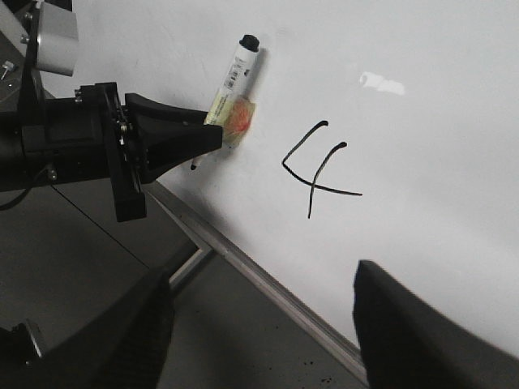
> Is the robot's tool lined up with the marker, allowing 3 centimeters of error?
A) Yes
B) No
B)
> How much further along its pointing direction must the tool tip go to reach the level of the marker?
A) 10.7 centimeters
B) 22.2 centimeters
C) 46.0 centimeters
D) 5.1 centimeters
B)
